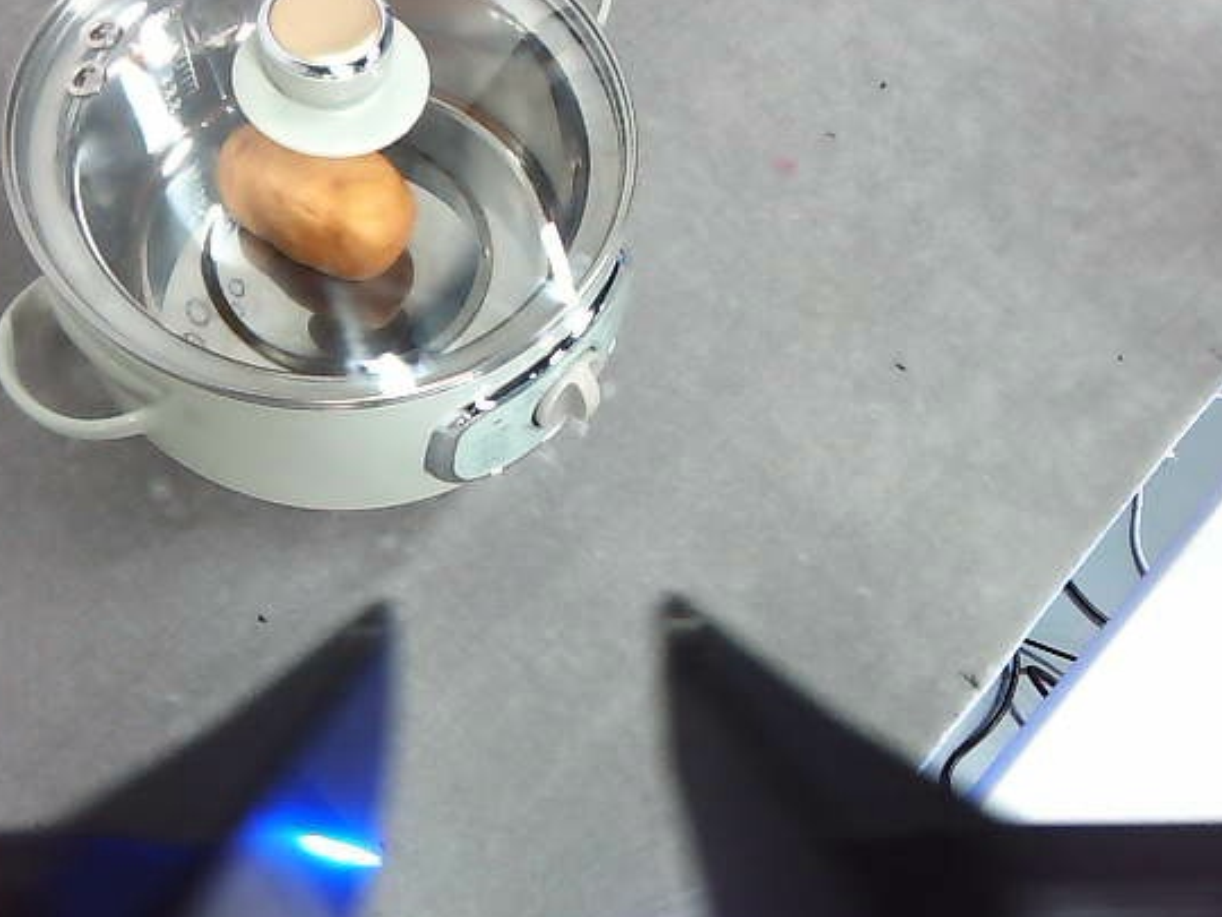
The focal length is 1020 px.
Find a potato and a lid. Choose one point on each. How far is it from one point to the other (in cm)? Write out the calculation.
Potato: pixel (340, 216), depth ~ 40.3 cm
Lid: pixel (356, 53), depth ~ 34.9 cm
Offset across the image ~ 4.7 cm
Depth offset = 40.3 - 34.9 = 5.4 cm
Straight-line distance = sqrt(offset across the image**2 + depth offset**2) = sqrt(4.7**2 + 5.4**2) = 7.2 cm
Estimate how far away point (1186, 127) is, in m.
0.617
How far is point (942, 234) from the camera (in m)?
0.573
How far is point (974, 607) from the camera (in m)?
0.495
